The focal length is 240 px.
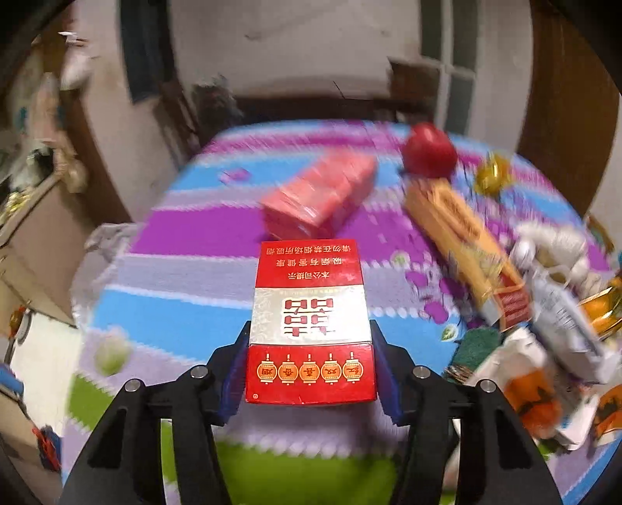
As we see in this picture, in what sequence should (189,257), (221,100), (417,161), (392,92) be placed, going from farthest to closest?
(221,100), (392,92), (417,161), (189,257)

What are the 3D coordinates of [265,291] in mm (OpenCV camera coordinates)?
(-22, 13, 113)

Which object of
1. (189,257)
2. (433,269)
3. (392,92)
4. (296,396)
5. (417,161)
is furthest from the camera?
(392,92)

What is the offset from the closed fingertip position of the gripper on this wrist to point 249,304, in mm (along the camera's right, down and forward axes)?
(-48, -3, 49)

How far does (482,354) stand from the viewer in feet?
0.390

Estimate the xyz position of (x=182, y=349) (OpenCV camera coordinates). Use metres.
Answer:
(-0.098, 0.065, 0.154)

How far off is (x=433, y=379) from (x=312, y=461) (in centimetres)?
9.3

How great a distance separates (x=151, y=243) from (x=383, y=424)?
0.290 meters

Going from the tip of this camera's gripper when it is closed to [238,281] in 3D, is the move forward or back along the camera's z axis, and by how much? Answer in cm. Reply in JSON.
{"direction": "forward", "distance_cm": 6.5}

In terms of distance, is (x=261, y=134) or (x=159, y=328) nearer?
(x=159, y=328)

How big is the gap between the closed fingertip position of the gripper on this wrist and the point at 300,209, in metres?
0.103

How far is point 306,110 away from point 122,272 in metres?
0.902

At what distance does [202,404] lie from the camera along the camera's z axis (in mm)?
62

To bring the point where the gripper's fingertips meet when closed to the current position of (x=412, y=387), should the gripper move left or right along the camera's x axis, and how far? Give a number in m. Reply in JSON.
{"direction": "right", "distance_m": 0.035}

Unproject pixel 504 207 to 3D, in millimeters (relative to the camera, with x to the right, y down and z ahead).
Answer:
(287, -85, 262)

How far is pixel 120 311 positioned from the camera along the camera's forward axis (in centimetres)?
17.6

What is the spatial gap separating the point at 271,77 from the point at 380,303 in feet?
6.829

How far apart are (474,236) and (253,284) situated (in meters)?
0.201

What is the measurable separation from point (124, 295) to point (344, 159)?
0.282m

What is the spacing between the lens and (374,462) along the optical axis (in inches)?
3.97

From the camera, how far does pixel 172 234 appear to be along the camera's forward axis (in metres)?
0.244

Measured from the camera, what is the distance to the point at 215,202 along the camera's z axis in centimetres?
27.7

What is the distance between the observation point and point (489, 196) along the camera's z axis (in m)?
0.265

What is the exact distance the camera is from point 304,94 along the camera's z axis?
0.776 metres

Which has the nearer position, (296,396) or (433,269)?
(296,396)

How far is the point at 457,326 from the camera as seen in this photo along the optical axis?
0.156 meters

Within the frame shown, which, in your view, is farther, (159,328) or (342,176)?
(342,176)
